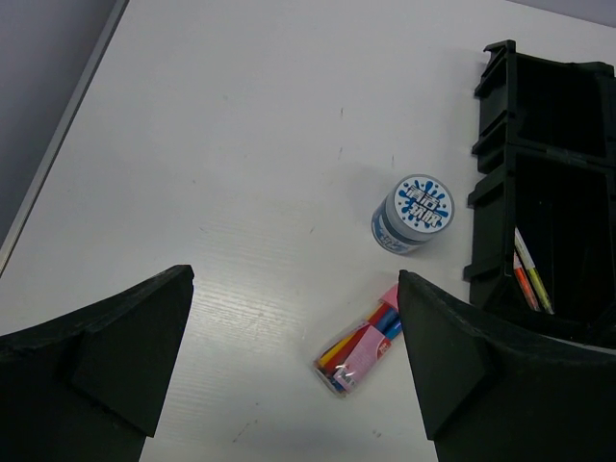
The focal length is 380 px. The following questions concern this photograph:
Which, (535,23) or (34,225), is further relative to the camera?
(535,23)

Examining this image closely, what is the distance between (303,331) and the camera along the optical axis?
1.248ft

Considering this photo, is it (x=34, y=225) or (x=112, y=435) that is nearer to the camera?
(x=112, y=435)

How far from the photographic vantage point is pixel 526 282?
0.416m

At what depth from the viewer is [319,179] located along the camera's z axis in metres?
0.433

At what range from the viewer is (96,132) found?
0.419 meters

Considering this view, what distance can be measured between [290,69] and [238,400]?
38.6cm

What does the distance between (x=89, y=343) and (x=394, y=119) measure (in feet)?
1.481

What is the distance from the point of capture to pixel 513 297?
408 mm

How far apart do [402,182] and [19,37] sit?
16.42 inches

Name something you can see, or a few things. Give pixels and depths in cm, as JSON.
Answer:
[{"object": "tube", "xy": [361, 351], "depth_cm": 33.8}]

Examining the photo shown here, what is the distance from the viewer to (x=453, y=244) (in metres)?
0.428

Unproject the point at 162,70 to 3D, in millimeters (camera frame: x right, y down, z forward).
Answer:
(-176, -198, 453)

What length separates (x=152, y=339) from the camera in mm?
113

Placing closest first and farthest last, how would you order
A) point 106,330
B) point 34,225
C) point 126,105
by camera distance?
1. point 106,330
2. point 34,225
3. point 126,105

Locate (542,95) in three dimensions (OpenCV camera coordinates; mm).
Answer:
(318, -188, 508)

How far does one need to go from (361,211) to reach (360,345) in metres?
0.154

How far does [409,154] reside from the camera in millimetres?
458
